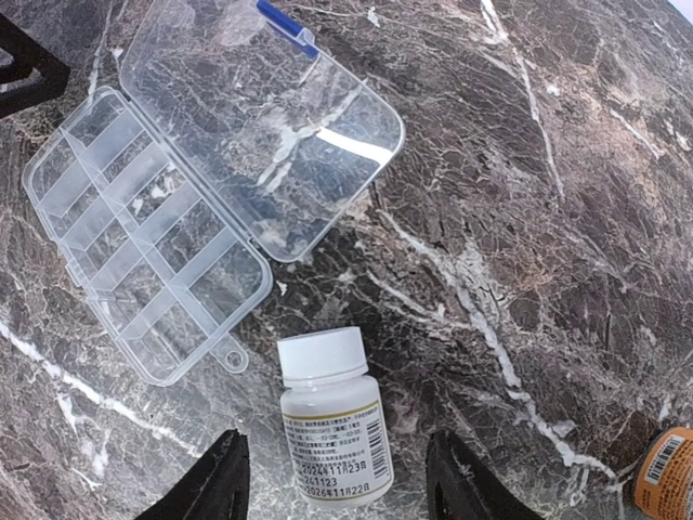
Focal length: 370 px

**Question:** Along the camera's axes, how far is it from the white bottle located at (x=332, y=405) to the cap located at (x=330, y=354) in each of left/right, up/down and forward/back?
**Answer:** Left: 1 mm, then up: 15 mm, then forward: 5 mm

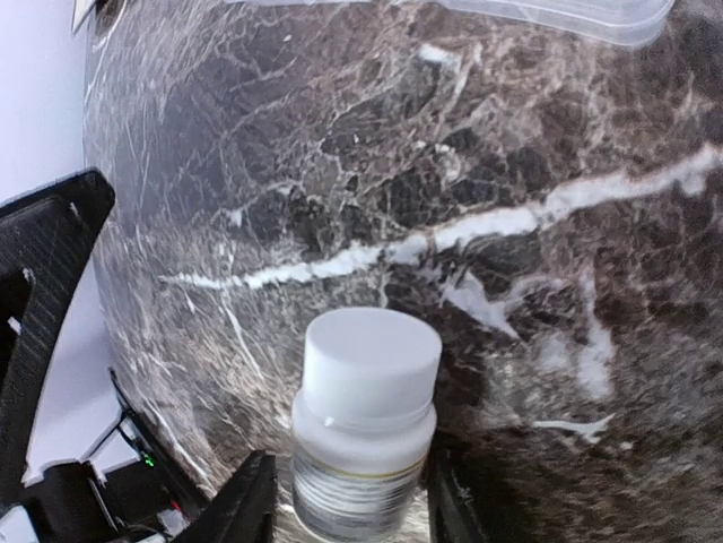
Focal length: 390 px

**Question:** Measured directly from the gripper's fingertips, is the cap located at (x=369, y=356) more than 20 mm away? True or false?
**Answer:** True

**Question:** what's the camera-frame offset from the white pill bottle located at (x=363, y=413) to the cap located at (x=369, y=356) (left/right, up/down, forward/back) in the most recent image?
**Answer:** Right: 1 mm, then up: 12 mm, then forward: 1 mm

